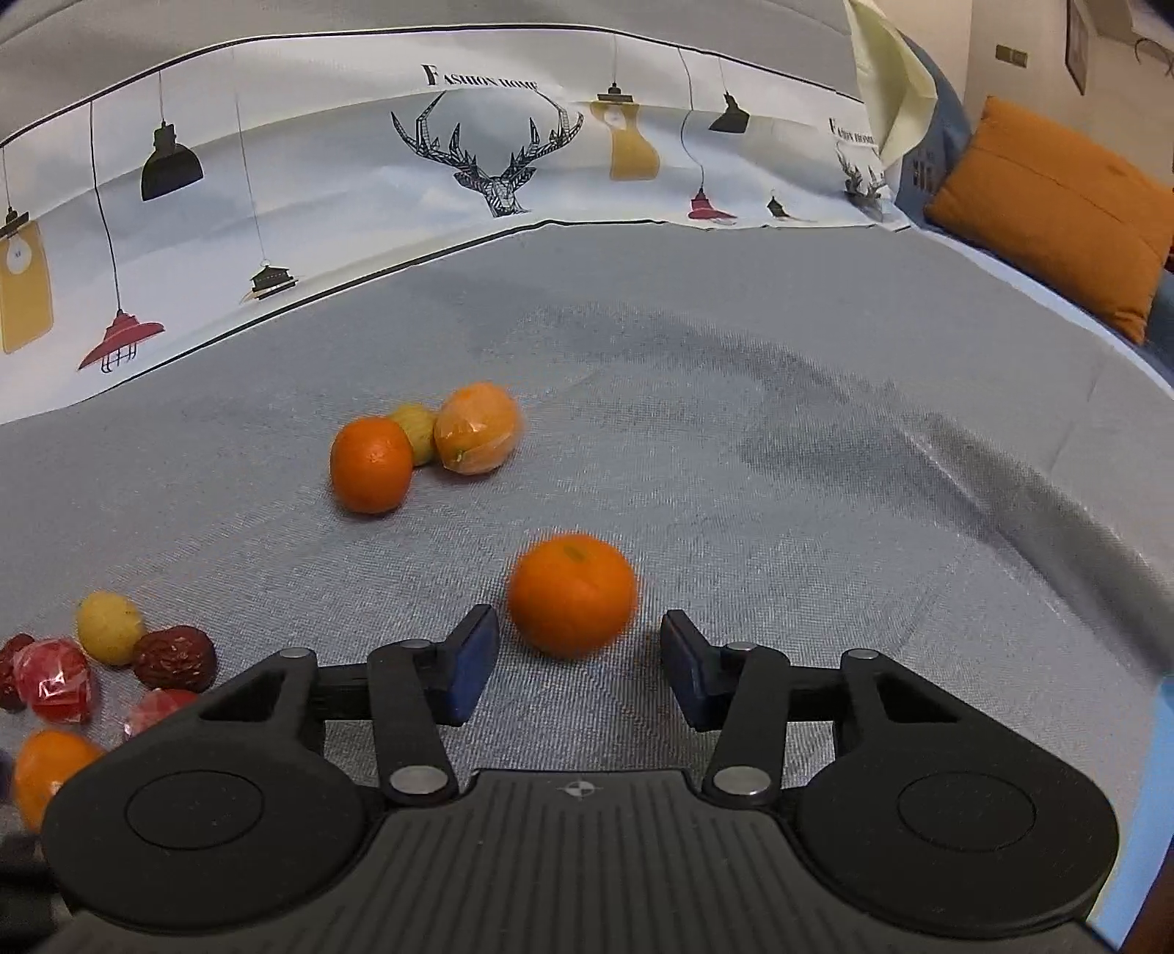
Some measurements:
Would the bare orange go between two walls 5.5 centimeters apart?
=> Yep.
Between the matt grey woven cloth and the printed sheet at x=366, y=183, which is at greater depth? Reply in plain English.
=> Comparing the matt grey woven cloth with the printed sheet, the object at greater depth is the printed sheet.
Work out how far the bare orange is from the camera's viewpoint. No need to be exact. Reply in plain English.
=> In camera coordinates, the bare orange has a depth of 13 centimeters.
